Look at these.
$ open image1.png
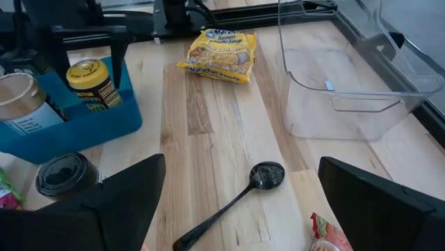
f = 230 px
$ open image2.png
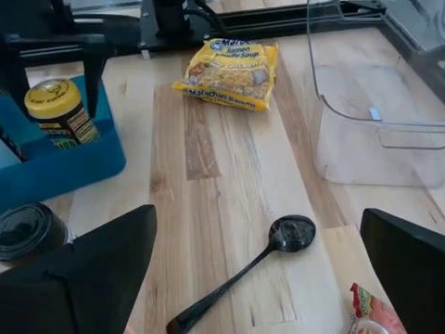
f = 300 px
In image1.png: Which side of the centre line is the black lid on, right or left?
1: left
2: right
1
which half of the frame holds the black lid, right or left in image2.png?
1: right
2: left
2
